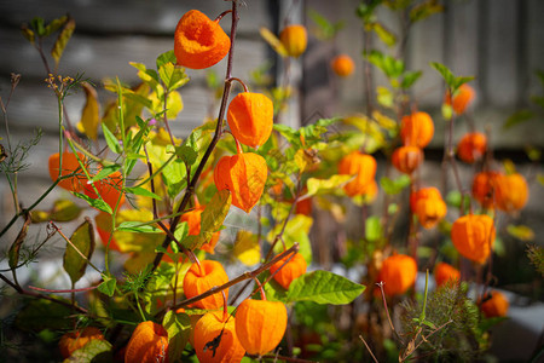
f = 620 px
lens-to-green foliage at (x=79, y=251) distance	563 millimetres
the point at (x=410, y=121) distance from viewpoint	782 millimetres
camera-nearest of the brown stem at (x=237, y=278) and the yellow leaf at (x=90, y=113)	The brown stem
